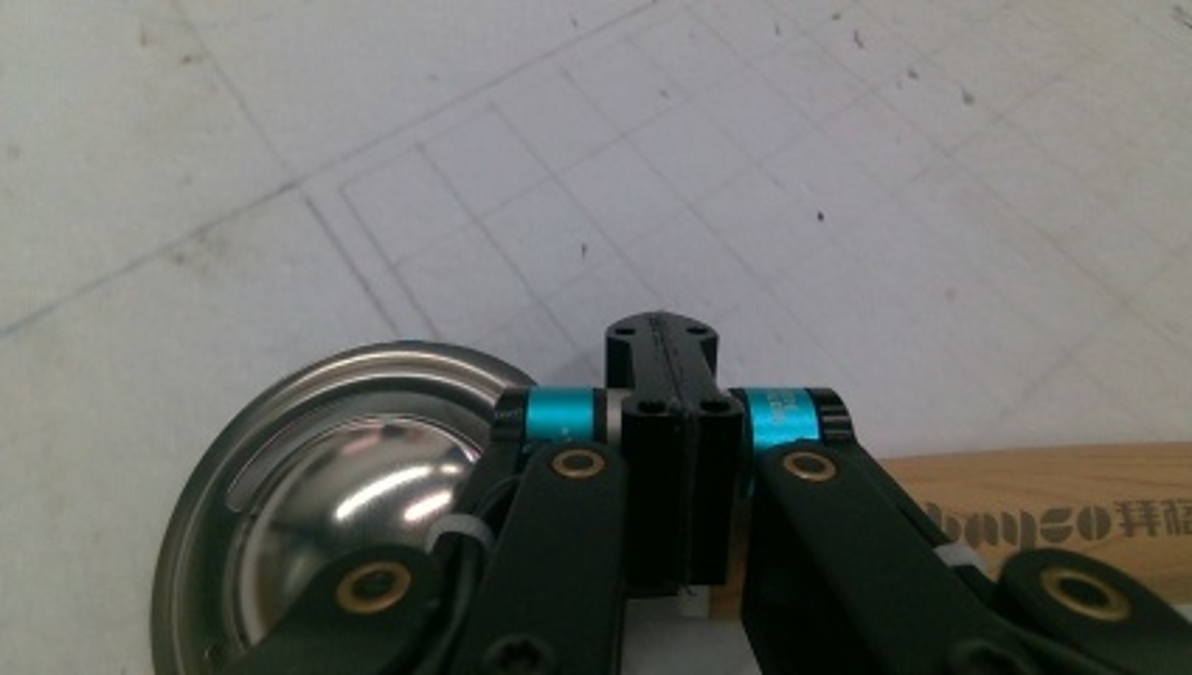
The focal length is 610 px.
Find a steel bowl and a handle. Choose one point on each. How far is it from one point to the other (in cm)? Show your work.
Steel bowl: at (330, 493), depth ≈ 9.1 cm
Handle: at (1038, 513), depth ≈ 8.5 cm
Difference across the image ≈ 10.2 cm
Depth difference = 9.1 - 8.5 = 0.6 cm
Total distance = √(difference across the image² + depth difference²) = √(10.2² + 0.6²) = 10.2 cm
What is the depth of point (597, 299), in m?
0.12
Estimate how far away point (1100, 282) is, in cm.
12.9
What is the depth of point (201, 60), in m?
0.14
